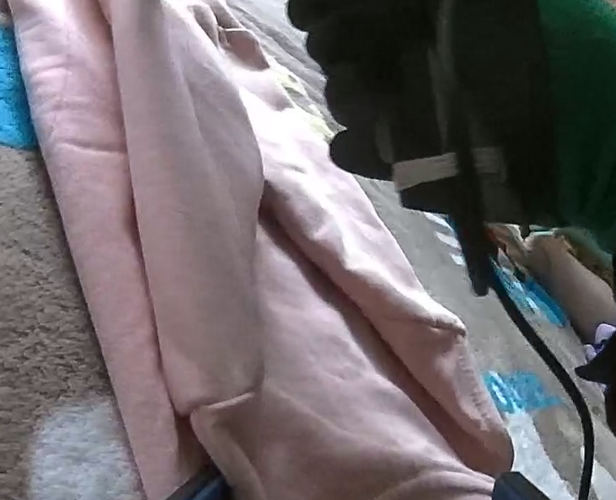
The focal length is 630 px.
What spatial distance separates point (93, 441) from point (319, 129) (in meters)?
0.347

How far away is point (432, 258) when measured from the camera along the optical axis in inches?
17.23

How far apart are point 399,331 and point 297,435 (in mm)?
98

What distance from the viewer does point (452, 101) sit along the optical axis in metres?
0.185

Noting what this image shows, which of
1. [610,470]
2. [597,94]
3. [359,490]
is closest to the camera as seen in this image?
[597,94]

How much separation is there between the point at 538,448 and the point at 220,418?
10.50 inches

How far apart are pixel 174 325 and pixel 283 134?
197 millimetres

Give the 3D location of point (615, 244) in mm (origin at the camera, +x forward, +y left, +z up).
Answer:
(177, -94, 4)

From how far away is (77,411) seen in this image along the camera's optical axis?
0.450 ft

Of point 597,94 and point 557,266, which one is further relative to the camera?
point 557,266

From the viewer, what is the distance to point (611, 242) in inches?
7.00

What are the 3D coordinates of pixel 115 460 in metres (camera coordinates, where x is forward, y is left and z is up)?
(0.136, 0.046, -0.048)

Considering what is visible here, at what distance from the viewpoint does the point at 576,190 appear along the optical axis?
0.178 m

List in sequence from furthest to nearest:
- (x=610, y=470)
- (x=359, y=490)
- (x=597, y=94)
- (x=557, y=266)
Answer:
(x=557, y=266) > (x=610, y=470) > (x=359, y=490) > (x=597, y=94)

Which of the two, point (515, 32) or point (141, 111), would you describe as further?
point (141, 111)

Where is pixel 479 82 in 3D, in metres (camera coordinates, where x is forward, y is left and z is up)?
(0.179, -0.050, 0.051)

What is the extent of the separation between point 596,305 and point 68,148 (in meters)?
0.633

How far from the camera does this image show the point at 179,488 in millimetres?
125

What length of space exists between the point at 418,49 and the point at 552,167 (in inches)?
2.18

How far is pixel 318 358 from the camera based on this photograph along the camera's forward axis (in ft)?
0.738

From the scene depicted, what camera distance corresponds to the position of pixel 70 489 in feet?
0.396

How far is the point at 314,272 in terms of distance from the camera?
26.5 centimetres

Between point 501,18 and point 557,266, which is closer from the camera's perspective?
point 501,18
